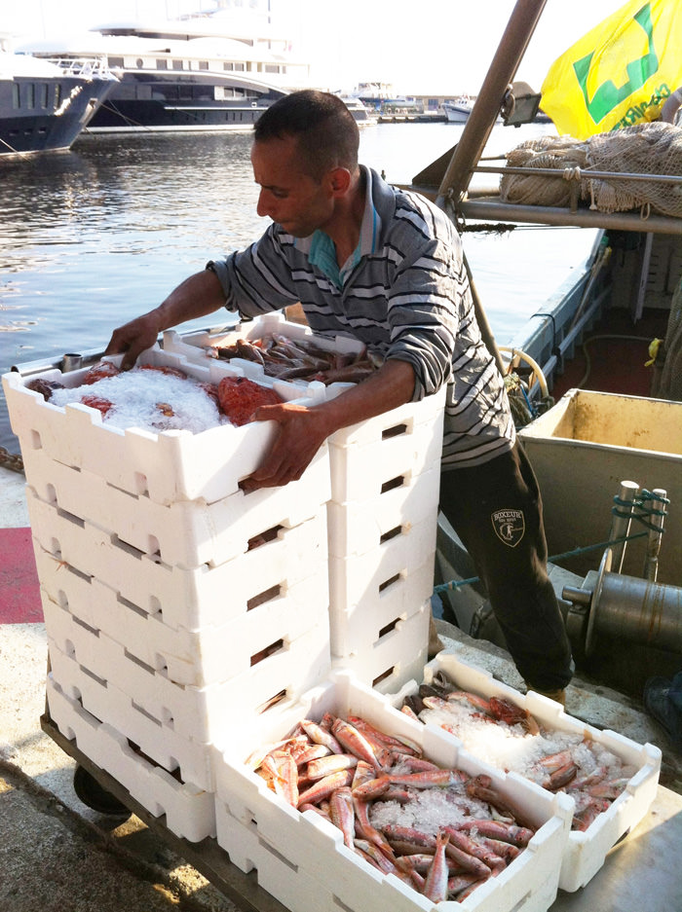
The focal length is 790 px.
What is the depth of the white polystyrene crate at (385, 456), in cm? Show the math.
Opposite edges: (331, 475), (440, 446)
Actual span ≈ 35.7 cm
Span in the image = sqrt((440 - 331)^2 + (475 - 446)^2) = 113 px
Distance from the camera = focal length * actual span / span in the image = 790 * 35.7 / 113 = 249.6 cm
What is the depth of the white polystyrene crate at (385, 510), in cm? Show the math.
Opposite edges: (328, 535), (438, 498)
Actual span ≈ 37.7 cm
Span in the image = sqrt((438 - 328)^2 + (535 - 498)^2) = 116 px
Distance from the camera = focal length * actual span / span in the image = 790 * 37.7 / 116 = 256.8 cm
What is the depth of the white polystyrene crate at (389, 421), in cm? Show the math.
Opposite edges: (329, 441), (445, 393)
Actual span ≈ 39.3 cm
Span in the image = sqrt((445 - 329)^2 + (441 - 393)^2) = 126 px
Distance from the camera = focal length * actual span / span in the image = 790 * 39.3 / 126 = 246.4 cm
